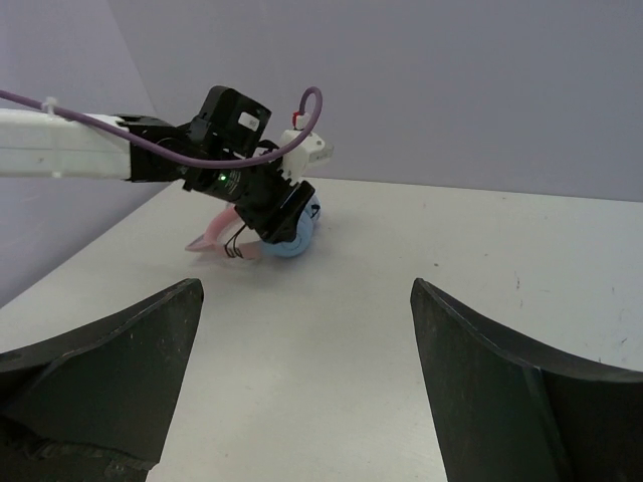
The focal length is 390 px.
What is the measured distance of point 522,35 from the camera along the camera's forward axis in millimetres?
542

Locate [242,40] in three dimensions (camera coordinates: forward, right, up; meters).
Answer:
(0.751, -0.152, 0.397)

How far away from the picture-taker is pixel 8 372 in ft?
0.20

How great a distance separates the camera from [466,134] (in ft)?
2.17

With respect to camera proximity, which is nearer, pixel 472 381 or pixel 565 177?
pixel 472 381

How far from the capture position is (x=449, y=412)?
4.28 inches

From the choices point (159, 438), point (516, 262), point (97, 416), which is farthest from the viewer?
point (516, 262)

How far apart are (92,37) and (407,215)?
2.453 ft

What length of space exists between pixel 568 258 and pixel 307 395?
392 millimetres

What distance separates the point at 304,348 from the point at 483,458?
0.43 m

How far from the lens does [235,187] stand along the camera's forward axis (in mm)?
457

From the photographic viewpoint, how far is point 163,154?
373 mm

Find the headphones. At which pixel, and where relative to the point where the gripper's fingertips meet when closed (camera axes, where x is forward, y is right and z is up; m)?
(300, 237), offset (0.459, -0.026, 0.031)

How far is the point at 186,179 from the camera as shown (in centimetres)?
41.1

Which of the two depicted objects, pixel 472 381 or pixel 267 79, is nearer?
pixel 472 381

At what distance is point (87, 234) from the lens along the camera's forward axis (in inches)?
33.84

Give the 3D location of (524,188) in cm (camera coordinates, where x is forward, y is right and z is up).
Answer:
(67.0, 34.8, 10.1)

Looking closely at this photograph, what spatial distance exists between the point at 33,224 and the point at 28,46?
329 millimetres
